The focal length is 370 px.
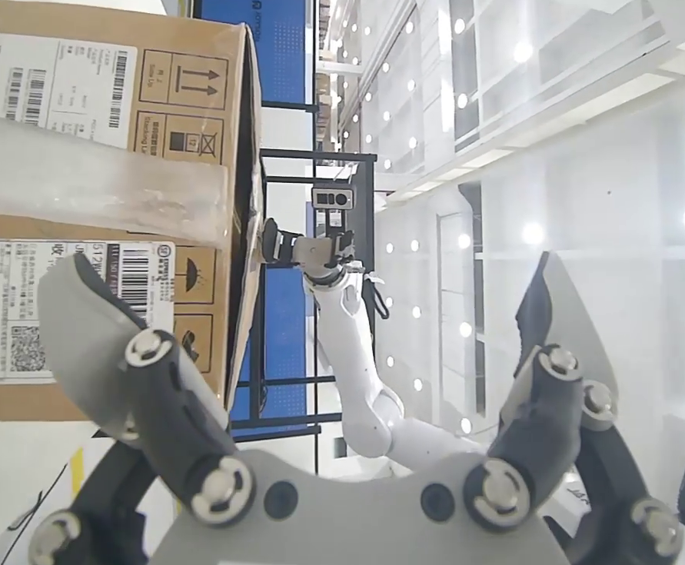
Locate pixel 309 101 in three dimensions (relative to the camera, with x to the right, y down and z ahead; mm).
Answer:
(-301, -1611, 3149)

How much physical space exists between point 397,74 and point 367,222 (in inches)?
203.34

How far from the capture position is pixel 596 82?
12.202 ft

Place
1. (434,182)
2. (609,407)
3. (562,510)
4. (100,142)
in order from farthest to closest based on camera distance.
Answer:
(434,182) → (562,510) → (100,142) → (609,407)

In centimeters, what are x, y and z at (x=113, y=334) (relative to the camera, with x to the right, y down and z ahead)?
(-5.0, 1.1, 8.2)

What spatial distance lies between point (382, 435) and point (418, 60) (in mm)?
5625

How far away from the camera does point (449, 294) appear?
5.52 m

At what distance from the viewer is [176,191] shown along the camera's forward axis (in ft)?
0.65

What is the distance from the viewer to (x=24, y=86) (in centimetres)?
18.2

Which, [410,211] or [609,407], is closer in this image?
[609,407]

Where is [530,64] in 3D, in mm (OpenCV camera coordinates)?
(2285, -2625, 4027)

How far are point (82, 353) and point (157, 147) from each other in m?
0.15

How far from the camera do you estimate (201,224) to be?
20.1cm

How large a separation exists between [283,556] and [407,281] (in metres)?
5.99

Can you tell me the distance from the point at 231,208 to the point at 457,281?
5.51 m

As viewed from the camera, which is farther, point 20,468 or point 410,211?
point 410,211

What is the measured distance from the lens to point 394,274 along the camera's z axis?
612.2cm

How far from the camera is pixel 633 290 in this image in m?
3.87

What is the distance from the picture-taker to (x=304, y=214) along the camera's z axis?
10.307 ft

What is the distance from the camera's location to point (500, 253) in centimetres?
487.7

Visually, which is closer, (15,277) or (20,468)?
(15,277)

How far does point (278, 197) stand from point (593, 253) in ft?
12.04

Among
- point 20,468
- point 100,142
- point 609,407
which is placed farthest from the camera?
point 20,468
